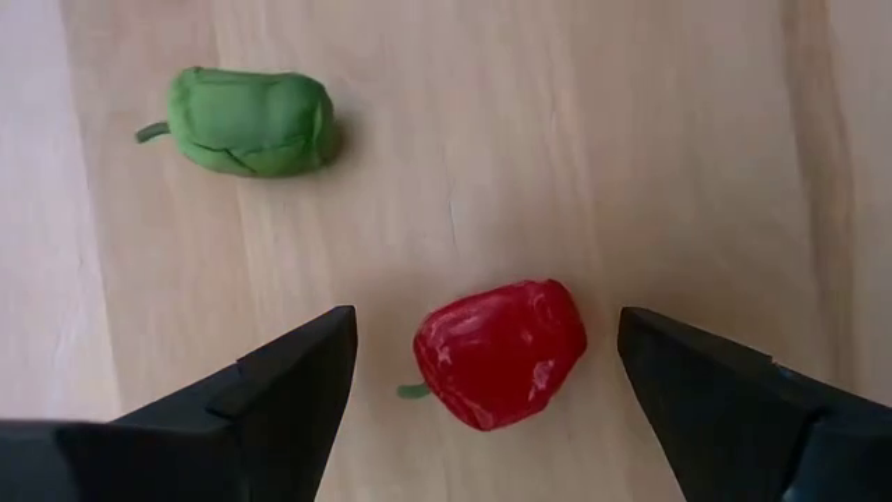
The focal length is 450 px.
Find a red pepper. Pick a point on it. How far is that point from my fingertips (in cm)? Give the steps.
Where the fingertips would meet: at (491, 335), depth ≈ 11.0 cm
Red pepper: at (498, 353), depth ≈ 9.4 cm
Forward = object depth - fingertip depth = 9.4 - 11.0 = -1.6 cm
Right of the fingertips ≈ 0.0 cm
Down from the fingertips ≈ 0.1 cm
Straight-line distance = √(forward² + right² + down²) = √((-1.6)² + 0.0² + 0.1²) = 1.6 cm
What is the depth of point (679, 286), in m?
0.11
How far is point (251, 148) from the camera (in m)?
0.10
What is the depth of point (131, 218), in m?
0.13
